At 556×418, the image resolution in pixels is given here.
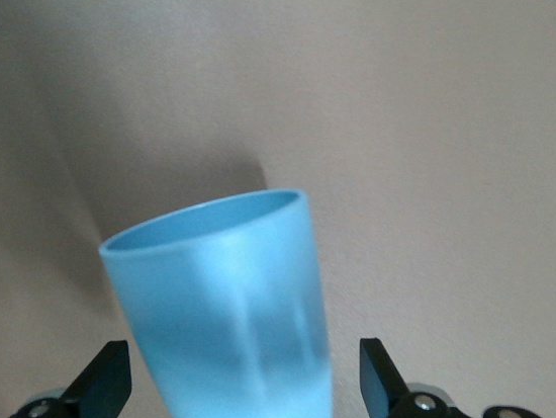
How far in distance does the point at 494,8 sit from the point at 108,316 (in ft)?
0.820

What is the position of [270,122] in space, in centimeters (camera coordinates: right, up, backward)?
(-0.4, 4.2, -19.0)

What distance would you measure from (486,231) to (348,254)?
0.081m

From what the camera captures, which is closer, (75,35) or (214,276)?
(214,276)

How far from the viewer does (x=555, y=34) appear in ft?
0.694

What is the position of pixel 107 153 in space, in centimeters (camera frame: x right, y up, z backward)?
(-7.9, 2.6, -17.8)

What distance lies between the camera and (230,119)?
0.187 m

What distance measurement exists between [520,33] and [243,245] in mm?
197

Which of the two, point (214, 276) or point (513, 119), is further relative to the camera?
point (513, 119)

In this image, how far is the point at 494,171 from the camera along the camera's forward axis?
0.213 meters

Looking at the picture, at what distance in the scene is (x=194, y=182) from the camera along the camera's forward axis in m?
0.186

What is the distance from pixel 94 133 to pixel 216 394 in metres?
0.126

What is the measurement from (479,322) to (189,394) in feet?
0.574

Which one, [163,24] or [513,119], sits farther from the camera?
[513,119]

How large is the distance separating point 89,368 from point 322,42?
0.171 metres

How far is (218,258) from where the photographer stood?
0.373 feet

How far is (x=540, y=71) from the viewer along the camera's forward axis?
0.212m

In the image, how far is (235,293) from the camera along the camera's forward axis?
0.383ft

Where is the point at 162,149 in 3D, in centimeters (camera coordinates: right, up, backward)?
(-5.4, 2.8, -18.2)

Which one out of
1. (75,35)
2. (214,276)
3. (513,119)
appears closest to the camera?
(214,276)

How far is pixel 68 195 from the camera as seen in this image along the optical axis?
17.6 centimetres

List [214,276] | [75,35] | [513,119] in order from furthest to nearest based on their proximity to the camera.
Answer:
[513,119] → [75,35] → [214,276]

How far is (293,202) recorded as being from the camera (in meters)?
0.168
